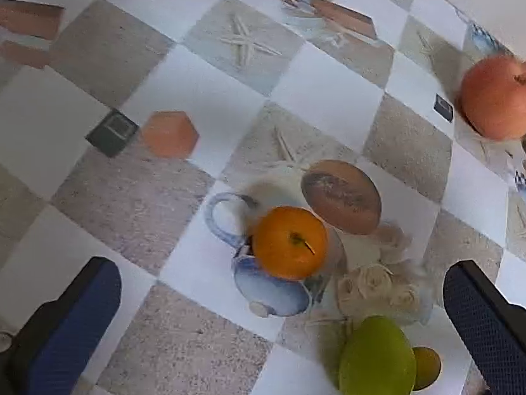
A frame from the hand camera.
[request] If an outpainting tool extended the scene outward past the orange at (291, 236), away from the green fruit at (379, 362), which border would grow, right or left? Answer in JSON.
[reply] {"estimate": "left"}
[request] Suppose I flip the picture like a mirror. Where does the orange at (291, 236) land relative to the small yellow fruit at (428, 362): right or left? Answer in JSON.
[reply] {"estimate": "right"}
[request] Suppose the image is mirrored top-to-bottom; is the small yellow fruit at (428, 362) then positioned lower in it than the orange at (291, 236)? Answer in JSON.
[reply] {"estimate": "no"}
